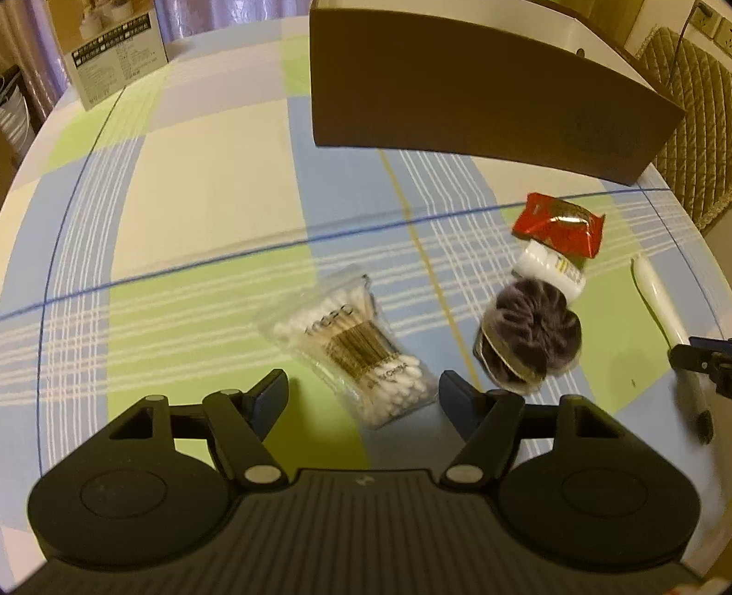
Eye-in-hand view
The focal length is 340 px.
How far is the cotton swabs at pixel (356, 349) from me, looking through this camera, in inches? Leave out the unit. 6.9
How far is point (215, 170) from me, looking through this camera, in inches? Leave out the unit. 9.8
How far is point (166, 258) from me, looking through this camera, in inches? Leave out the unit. 8.2
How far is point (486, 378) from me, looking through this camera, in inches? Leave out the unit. 7.5
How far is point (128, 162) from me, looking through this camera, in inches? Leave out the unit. 9.9
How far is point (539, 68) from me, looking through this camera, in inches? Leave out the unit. 7.3
